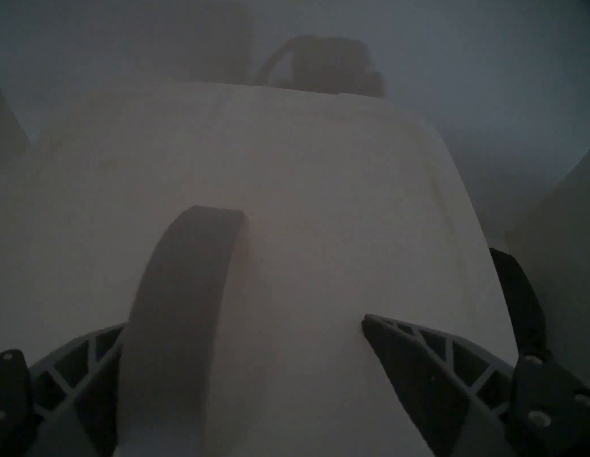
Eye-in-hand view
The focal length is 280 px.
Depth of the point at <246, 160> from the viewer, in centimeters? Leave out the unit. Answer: 17.1
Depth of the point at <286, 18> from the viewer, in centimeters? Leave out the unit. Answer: 27.8
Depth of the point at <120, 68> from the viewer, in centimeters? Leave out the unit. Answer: 33.7
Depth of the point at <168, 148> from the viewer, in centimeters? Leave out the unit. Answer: 17.0
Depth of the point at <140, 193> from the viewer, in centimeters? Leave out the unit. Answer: 14.6
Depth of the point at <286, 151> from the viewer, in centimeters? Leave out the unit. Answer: 17.9
